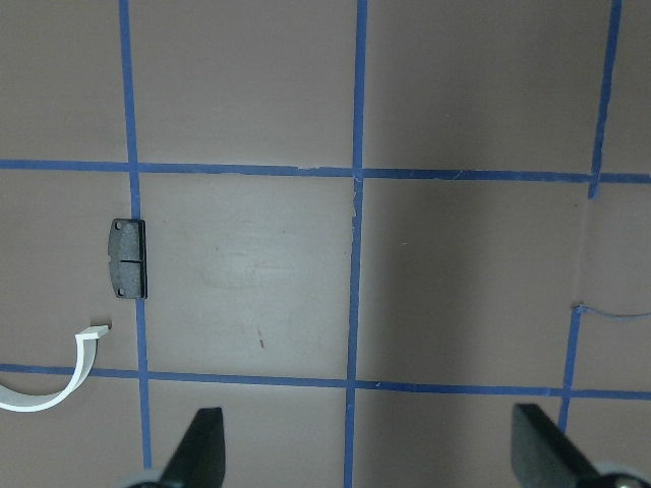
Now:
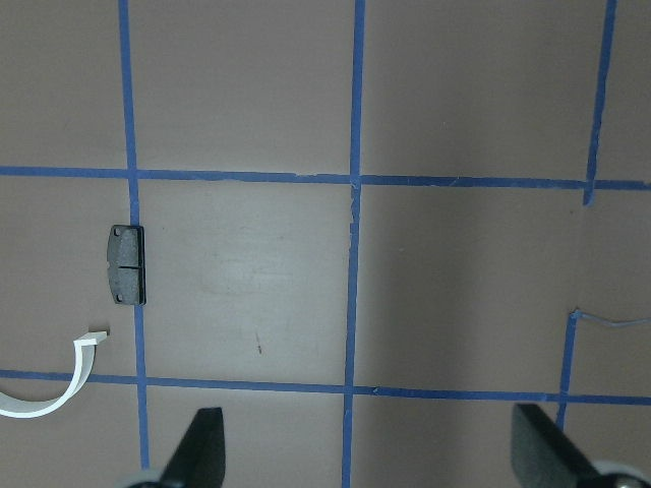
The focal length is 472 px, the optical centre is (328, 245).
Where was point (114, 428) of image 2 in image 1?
[116, 422]
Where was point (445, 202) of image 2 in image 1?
[448, 196]
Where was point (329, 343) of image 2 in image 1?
[331, 337]
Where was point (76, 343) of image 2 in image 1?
[78, 337]
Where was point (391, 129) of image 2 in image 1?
[393, 122]
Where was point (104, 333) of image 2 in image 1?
[105, 327]
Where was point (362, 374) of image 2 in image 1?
[364, 368]
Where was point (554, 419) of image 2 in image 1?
[557, 415]
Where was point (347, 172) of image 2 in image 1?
[349, 165]
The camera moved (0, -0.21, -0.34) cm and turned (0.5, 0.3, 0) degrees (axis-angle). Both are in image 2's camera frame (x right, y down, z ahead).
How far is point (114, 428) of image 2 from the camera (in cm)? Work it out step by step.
Same point in image 1: (116, 422)
Lens distortion: small
Corrected for the turn = (116, 422) rotated by (-0.5, -0.3, 0) degrees = (112, 427)
Parallax in x = 112 - 114 = -2 px, too small to triangulate
Estimated depth: about 55.7 cm
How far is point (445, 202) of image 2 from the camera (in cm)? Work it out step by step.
Same point in image 1: (448, 196)
Lens distortion: small
Corrected for the turn = (448, 196) rotated by (-0.5, -0.3, 0) degrees = (445, 200)
Parallax in y = 200 - 202 = -2 px, too small to triangulate
Estimated depth: about 49.5 cm
